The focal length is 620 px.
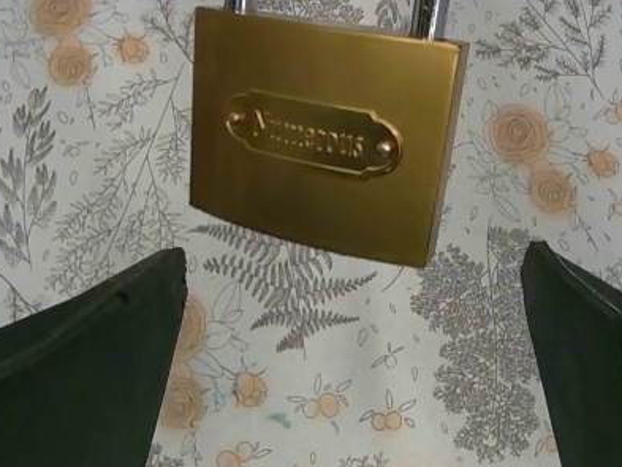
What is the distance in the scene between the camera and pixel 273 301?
363 millimetres

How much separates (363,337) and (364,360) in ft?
0.040

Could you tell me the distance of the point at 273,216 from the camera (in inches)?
5.05

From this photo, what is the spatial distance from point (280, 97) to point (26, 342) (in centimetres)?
6.0

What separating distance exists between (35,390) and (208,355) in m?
0.275

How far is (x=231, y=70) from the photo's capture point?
4.88 inches

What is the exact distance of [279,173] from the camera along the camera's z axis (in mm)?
125

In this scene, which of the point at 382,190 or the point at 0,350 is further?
the point at 382,190

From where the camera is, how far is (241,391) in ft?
1.161

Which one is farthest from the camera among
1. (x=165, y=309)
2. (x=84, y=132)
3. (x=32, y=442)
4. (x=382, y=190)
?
(x=84, y=132)

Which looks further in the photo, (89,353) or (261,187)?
(261,187)

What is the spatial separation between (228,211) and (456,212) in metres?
0.259

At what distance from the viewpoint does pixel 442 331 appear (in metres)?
0.357

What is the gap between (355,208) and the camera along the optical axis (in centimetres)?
12.0

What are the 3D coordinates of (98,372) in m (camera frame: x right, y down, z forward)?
(-0.035, 0.023, 0.107)

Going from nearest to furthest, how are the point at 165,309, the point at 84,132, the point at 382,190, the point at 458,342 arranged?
1. the point at 382,190
2. the point at 165,309
3. the point at 458,342
4. the point at 84,132

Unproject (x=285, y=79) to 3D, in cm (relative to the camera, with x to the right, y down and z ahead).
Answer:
(-0.5, -3.0, 11.9)

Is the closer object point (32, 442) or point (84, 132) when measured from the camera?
point (32, 442)

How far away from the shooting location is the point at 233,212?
0.132 metres

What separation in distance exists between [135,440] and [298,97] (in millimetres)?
73

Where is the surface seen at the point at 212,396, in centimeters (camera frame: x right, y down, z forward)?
(-5.3, 8.9, 35.4)

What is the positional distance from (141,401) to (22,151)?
0.302m

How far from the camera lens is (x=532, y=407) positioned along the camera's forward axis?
348 millimetres
